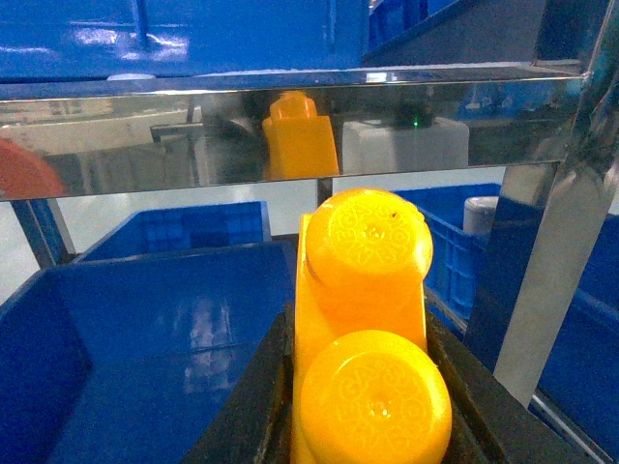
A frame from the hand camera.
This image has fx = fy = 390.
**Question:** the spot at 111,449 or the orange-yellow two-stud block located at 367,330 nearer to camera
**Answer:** orange-yellow two-stud block located at 367,330

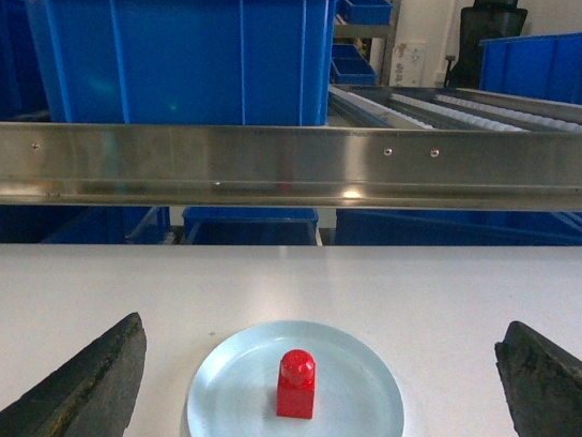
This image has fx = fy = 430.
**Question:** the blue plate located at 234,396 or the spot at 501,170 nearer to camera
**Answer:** blue plate located at 234,396

